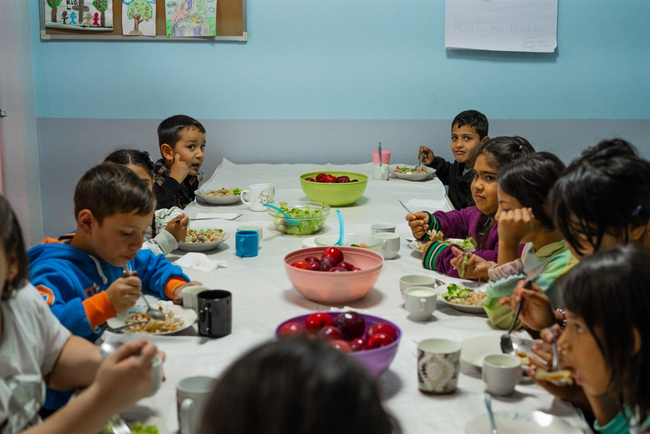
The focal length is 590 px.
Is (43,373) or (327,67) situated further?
(327,67)

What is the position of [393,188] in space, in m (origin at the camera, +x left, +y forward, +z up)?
(-0.39, 3.33, 0.16)

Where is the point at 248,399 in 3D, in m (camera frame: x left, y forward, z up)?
(0.07, 0.54, -0.17)

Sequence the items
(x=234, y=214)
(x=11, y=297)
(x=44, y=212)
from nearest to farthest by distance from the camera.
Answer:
1. (x=11, y=297)
2. (x=234, y=214)
3. (x=44, y=212)

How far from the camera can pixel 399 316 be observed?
1.56m

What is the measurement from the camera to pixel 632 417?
0.96 metres

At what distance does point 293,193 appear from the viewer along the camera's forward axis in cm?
318

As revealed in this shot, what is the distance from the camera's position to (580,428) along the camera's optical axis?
1.03m

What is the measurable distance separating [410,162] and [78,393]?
343 centimetres

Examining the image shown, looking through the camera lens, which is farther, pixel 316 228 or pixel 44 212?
pixel 44 212

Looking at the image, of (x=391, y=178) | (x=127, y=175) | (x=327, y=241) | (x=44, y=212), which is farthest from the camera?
(x=44, y=212)

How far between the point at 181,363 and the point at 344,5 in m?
3.31

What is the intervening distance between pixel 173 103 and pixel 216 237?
222 cm

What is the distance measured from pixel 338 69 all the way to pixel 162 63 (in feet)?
4.03

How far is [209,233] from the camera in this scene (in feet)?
7.52

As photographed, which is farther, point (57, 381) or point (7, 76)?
point (7, 76)

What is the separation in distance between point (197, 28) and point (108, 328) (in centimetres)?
305

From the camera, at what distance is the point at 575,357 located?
102 cm

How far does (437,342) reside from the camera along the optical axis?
3.96 feet

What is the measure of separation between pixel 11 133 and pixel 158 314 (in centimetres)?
317

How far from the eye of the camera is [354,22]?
406 centimetres

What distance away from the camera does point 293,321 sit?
4.19ft

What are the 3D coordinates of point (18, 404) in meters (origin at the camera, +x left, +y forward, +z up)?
(0.52, 1.00, -0.32)
